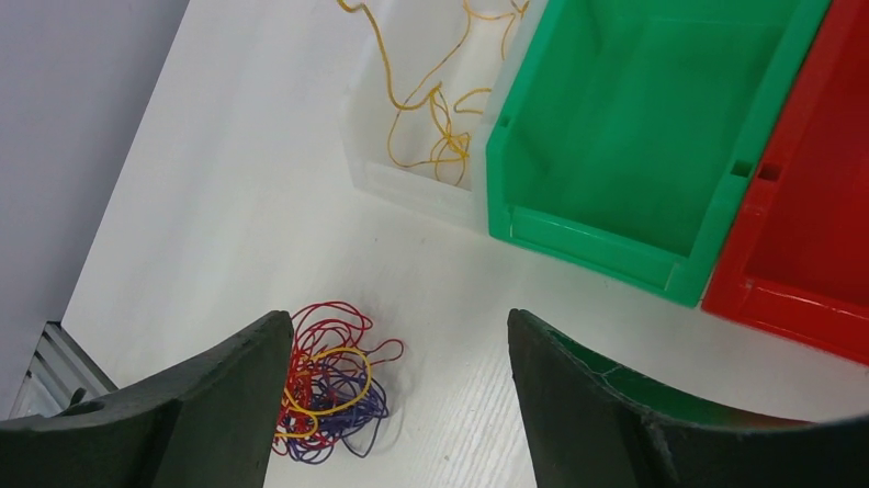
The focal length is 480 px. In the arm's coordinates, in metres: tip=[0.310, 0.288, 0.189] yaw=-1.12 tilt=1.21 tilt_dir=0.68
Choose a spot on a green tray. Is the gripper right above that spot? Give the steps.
Green tray: pixel (654, 81)
Going straight down, the gripper lands at: (545, 354)
Error right in the image ≈ 0.083 m
Error up in the image ≈ 0.164 m
Image right, in the arm's axes = (cos(yaw), sin(yaw)) = (cos(-1.12), sin(-1.12)) = (0.436, -0.900)
Image up, in the arm's axes = (-sin(yaw), cos(yaw)) = (0.900, 0.436)
Move = error right × image right + error up × image up = 0.083 × (0.436, -0.900) + 0.164 × (0.900, 0.436) = (0.184, -0.003) m
Target = tip + move = (0.310, 0.288) + (0.184, -0.003) = (0.494, 0.285) m
Distance to move = √(0.184² + (-0.003)²) = 0.184 m
Lined up (within 0.02 m)? 0.184 ≥ 0.02, so no
